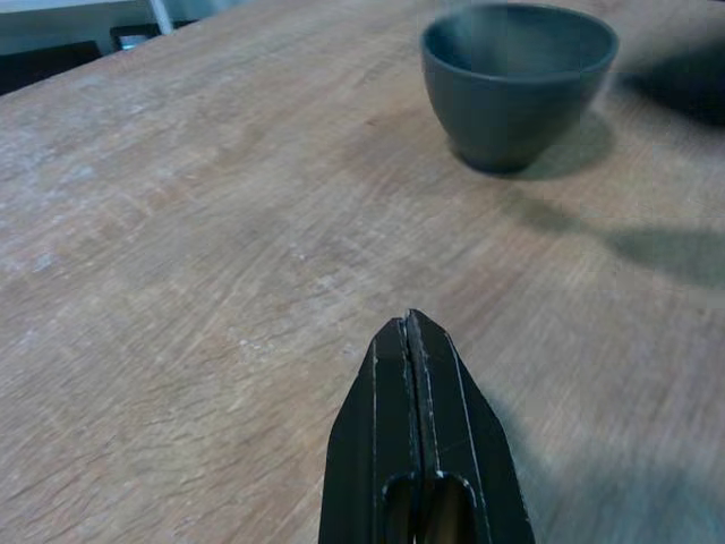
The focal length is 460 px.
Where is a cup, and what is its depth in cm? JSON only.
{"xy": [545, 57], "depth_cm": 25.6}
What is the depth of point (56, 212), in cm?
25.6
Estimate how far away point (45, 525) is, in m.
0.15
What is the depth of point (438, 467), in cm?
6.5
